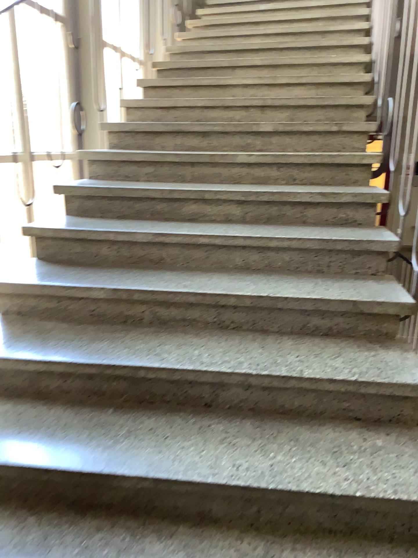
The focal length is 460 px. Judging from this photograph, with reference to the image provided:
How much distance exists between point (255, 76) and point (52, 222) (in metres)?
1.85

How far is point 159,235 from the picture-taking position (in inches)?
78.3

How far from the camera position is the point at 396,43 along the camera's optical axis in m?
2.10

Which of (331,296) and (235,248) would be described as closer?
(331,296)

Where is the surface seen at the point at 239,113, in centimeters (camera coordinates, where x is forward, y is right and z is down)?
(288, 20, -99)

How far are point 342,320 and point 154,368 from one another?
69 cm

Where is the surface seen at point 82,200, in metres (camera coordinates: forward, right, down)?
(2.30, -0.62, -0.36)

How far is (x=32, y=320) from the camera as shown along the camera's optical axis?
1807 millimetres

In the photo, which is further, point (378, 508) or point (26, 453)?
point (26, 453)

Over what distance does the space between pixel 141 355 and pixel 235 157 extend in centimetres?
139

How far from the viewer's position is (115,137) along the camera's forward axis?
2.78m

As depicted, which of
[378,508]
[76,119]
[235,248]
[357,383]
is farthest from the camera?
[76,119]

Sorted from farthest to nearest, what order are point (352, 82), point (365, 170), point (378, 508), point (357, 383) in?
point (352, 82), point (365, 170), point (357, 383), point (378, 508)

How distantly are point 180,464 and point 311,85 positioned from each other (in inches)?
102

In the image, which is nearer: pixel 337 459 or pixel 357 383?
pixel 337 459

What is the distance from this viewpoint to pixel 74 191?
2.29 metres

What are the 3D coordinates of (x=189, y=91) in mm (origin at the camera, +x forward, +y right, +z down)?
(3178, -128, -1243)

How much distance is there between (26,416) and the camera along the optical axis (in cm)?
147

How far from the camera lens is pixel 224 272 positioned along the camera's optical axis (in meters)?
1.98

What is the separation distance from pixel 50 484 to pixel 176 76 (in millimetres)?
2932

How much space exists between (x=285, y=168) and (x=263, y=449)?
5.23 feet

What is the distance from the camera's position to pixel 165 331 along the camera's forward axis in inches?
68.0

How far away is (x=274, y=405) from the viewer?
1.48 m
